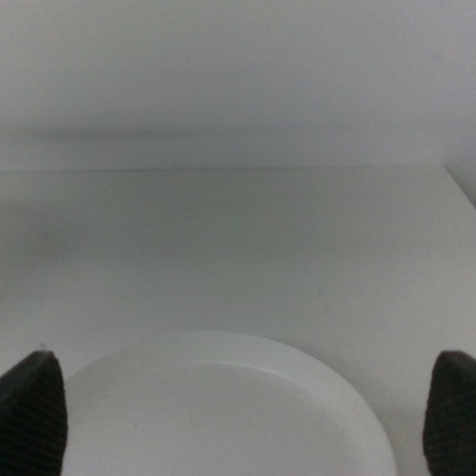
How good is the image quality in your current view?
The image is dim, soft and a bit grainy.

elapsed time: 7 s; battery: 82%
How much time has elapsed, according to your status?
7 seconds

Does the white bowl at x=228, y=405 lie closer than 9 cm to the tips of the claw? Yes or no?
no

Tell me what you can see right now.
I see a round white plate-like object on a pale flat surface with a light wall behind it, and dark gripper tips at the lower left and right edges.

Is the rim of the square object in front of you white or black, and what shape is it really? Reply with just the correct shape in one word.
Round

